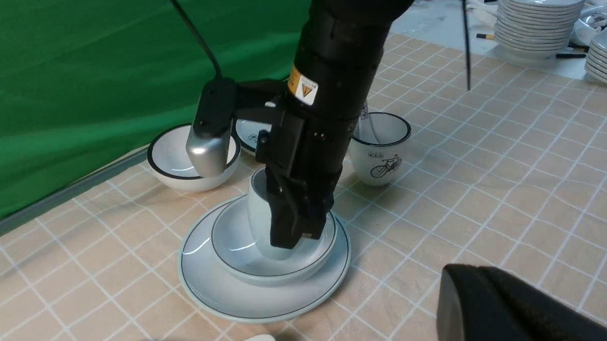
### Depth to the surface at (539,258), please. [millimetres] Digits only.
480

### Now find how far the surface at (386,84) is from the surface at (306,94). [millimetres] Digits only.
517

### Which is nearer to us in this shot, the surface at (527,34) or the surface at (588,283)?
surface at (588,283)

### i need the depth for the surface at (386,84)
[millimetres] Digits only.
797

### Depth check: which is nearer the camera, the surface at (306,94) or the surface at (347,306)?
surface at (306,94)

